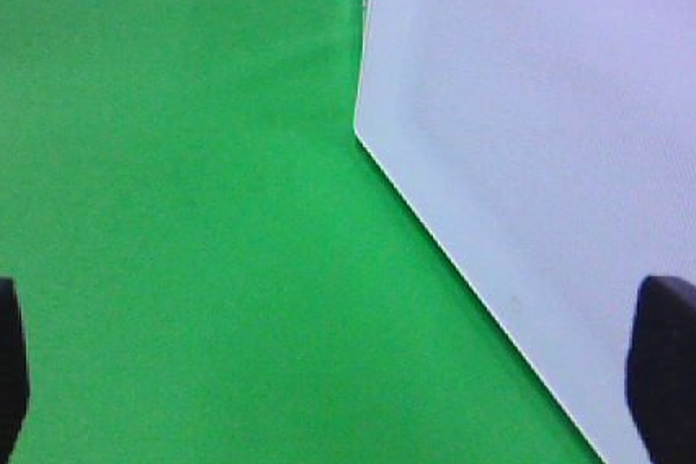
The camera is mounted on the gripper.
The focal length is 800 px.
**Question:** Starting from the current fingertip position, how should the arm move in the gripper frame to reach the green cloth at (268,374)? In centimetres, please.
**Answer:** left 2.9 cm, down 19.0 cm, forward 23.7 cm

